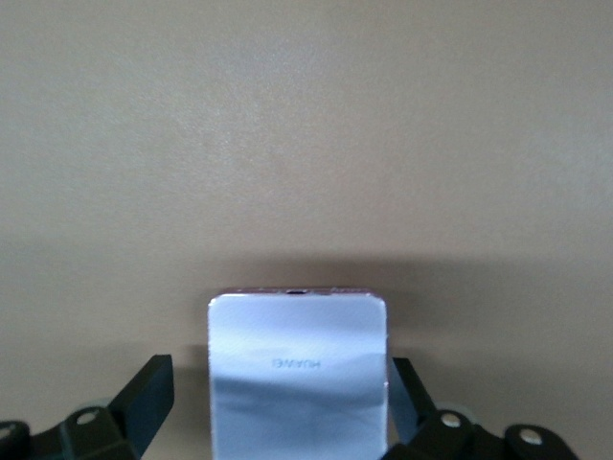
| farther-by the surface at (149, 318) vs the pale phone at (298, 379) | 26 mm |
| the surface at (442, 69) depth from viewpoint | 165 mm |
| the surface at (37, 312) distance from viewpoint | 172 mm |
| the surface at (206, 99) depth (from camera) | 167 mm |
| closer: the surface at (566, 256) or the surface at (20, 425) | the surface at (20, 425) |
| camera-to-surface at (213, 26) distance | 165 mm |
